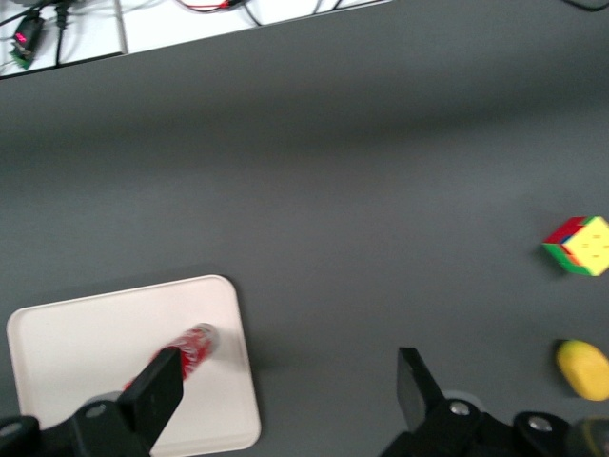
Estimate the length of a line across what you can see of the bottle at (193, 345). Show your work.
Physical span ≈ 4.9 cm
Endpoints: (184, 332), (204, 360)
Apparent span = √((204 − 184)² + (360 − 332)²) = 34 px
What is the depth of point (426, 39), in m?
0.54
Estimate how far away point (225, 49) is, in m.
0.56
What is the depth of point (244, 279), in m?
0.55
